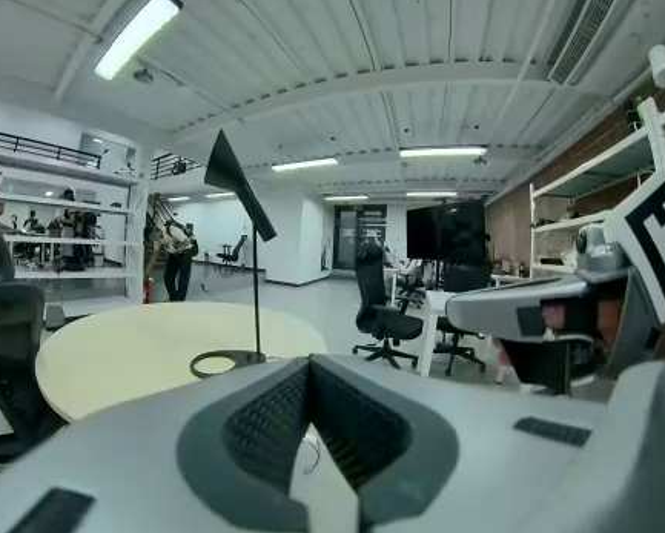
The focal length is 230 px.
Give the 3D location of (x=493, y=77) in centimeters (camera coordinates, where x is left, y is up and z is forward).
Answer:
(-159.3, 172.5, 157.5)

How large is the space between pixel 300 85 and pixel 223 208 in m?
4.282

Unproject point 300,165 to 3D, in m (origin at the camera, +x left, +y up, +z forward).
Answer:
(0.534, 1.732, 3.704)

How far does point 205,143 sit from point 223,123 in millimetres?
1333

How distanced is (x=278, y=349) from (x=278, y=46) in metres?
2.457

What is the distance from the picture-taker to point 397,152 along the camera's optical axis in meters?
4.010

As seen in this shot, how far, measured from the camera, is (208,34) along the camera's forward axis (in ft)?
4.177

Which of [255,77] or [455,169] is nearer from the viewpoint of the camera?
[255,77]

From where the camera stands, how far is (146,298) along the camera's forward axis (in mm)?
3062

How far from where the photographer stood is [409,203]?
541.6 cm

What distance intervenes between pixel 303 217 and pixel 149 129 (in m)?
3.649

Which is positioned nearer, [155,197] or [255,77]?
[255,77]

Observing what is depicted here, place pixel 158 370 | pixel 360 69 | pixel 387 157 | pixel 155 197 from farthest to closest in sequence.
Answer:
pixel 155 197 → pixel 387 157 → pixel 360 69 → pixel 158 370

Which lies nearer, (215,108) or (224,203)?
(215,108)

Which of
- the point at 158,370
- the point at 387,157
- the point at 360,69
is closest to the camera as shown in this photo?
the point at 158,370

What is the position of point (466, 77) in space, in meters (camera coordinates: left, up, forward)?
(-1.333, 1.749, 1.664)

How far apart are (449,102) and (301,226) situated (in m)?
3.923

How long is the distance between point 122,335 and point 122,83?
3.061 metres

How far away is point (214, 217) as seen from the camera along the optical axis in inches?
222.78

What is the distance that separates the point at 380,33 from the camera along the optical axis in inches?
55.61

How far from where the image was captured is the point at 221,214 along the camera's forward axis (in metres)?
5.612

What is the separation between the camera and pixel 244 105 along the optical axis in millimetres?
2468

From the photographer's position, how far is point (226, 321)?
102.2 centimetres
